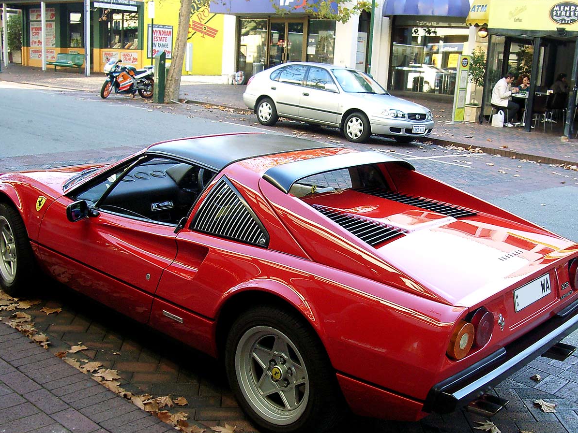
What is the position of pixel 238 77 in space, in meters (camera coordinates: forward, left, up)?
(29.47, 2.18, 6.02)

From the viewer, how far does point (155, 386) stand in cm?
393

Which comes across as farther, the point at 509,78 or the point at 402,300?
the point at 509,78

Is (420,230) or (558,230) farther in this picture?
(558,230)

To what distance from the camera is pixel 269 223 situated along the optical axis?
350 centimetres

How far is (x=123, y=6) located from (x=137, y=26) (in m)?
1.77

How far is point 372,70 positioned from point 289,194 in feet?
77.2

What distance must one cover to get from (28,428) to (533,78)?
17.9m

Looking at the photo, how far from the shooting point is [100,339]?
4523mm

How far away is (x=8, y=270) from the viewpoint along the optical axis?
509 centimetres

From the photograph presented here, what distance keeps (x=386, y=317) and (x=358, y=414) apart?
20.0 inches

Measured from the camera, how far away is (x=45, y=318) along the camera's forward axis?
4.80 metres

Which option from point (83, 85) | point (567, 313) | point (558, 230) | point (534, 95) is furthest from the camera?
point (83, 85)

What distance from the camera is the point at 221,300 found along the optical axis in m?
3.49

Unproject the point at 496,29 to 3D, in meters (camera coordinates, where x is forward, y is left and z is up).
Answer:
(18.83, -5.71, 5.16)

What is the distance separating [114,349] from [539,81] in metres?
19.6

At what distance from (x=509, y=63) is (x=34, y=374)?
19.1 metres

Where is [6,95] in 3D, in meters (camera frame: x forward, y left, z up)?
(20.22, 8.38, 3.60)

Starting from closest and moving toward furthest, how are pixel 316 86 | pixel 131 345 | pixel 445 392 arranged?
pixel 445 392, pixel 131 345, pixel 316 86

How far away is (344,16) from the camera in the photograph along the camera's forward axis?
22532mm

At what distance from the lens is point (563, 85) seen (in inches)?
798

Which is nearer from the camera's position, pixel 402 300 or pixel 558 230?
pixel 402 300

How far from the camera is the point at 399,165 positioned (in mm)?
4662
